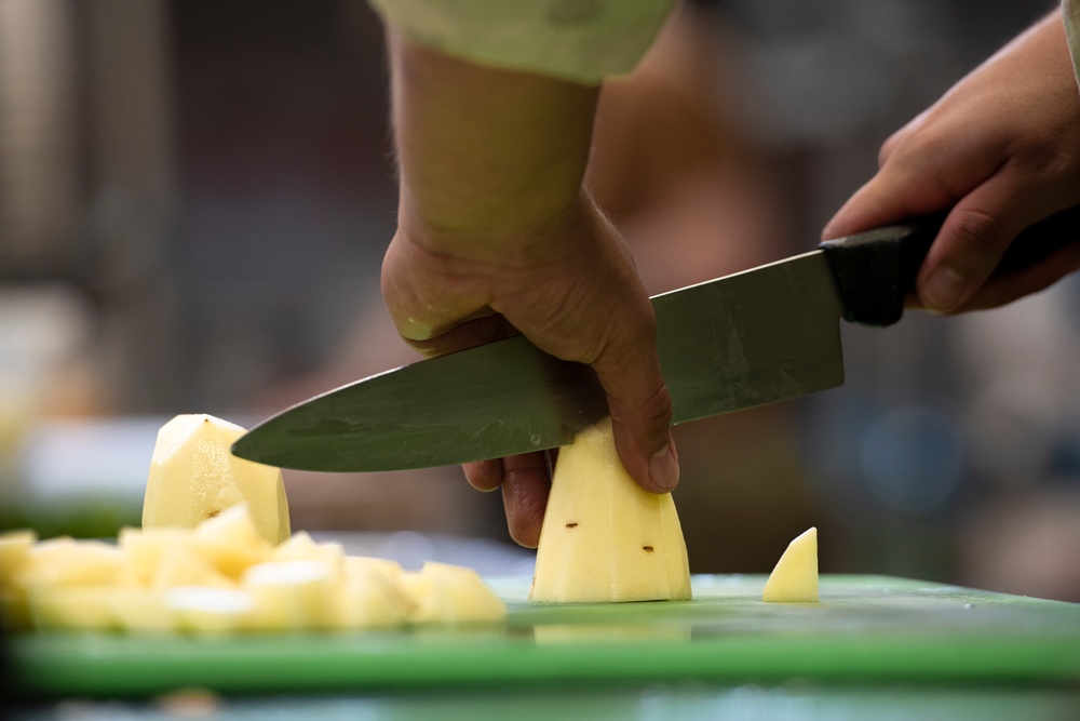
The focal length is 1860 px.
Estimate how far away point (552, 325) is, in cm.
62.7
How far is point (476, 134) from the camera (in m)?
0.560
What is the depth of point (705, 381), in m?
0.707
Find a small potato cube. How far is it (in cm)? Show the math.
Pixel: (451, 596)
Edges: (403, 584), (505, 609)
Span in pixels = √((505 - 403)² + (609 - 584)²) = 105 px
Actual span ≈ 3.1 cm
Distance = focal length × actual span / span in pixels = 1860 × 3.1 / 105 = 54.9 cm
